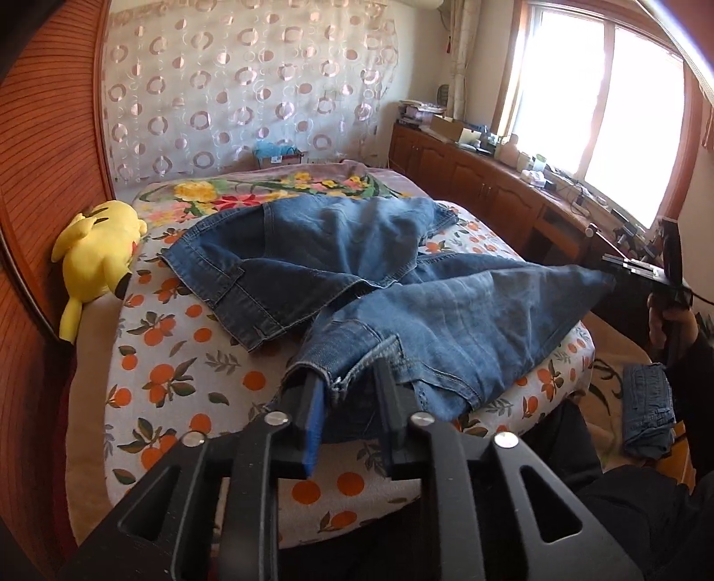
1. So how far away from us is the spot at column 525, row 322 in this picture?
A: 0.406 m
B: 1.202 m
C: 0.236 m
D: 0.699 m
C
2. Between the spot at column 337, row 463 and the spot at column 157, row 171, which is further from where the shot was taken?
A: the spot at column 337, row 463
B: the spot at column 157, row 171
B
3. Guess how far the spot at column 480, row 351 is from the lens.
A: 0.043 m
B: 0.123 m
C: 0.207 m
D: 0.073 m
C
4. Which of these two is further from the camera: the spot at column 408, row 237, the spot at column 205, row 444?
A: the spot at column 408, row 237
B: the spot at column 205, row 444
A
